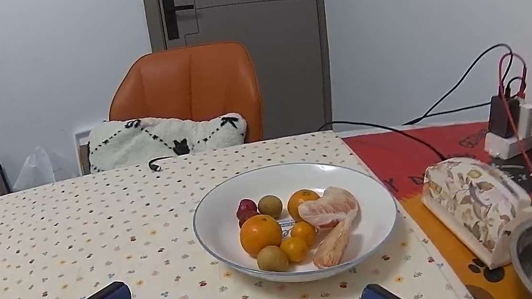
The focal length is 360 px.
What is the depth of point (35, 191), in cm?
59.4
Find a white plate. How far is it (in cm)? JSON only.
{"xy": [215, 226], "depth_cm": 38.2}
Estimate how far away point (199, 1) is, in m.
1.555
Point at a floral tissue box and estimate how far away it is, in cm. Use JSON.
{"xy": [470, 195], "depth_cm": 31.1}
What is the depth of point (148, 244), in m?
0.404
